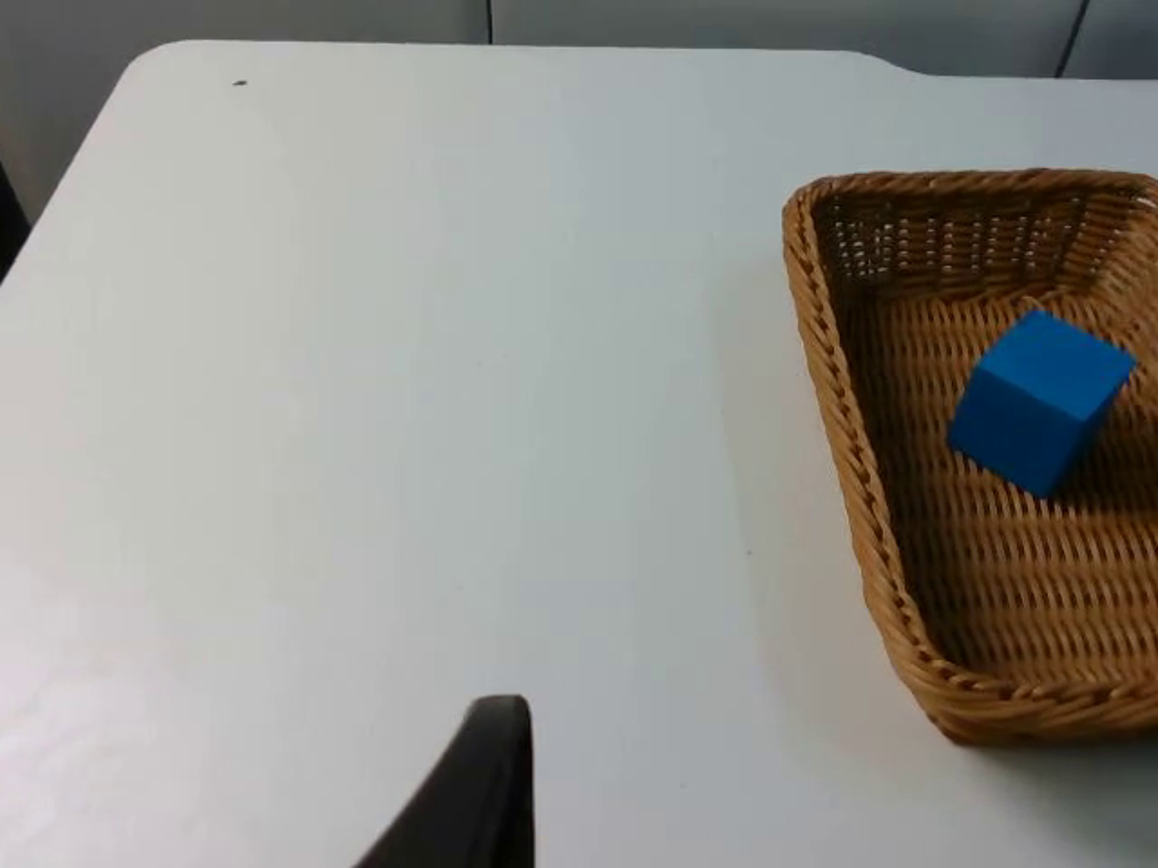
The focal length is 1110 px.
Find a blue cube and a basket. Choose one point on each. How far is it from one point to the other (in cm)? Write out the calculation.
Blue cube: pixel (1039, 398), depth ≈ 46.1 cm
Basket: pixel (840, 416), depth ≈ 45.7 cm
Offset across the image ≈ 8.2 cm
Depth offset = 46.1 - 45.7 = 0.4 cm
Distance = sqrt(offset across the image^2 + depth offset^2) = sqrt(8.2^2 + 0.4^2) = 8.2 cm
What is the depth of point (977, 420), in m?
0.491
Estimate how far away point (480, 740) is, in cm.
10.1
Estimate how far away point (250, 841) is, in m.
0.411
